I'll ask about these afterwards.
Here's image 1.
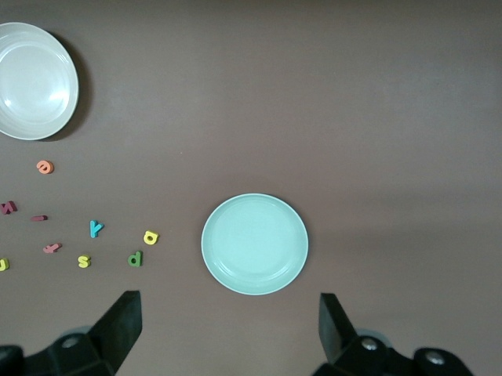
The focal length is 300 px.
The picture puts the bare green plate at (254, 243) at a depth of 58.5 cm.
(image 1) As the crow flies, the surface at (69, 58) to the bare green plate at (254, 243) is 47.0 cm.
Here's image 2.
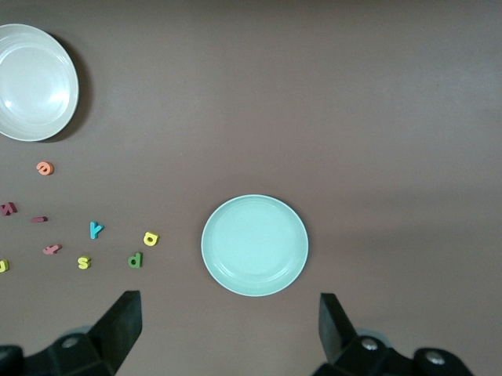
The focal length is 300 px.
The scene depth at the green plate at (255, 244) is 58.4 cm.
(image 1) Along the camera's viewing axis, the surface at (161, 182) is 58.0 cm out.
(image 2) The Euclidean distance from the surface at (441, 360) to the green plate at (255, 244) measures 49.7 cm.
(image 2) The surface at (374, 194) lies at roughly 56.2 cm from the camera.
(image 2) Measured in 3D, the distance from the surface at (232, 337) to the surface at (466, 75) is 66.0 cm.
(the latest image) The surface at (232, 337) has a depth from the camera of 62.6 cm.
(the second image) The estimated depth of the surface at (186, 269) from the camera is 60.6 cm.
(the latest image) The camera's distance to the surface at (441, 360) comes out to 9.3 cm.
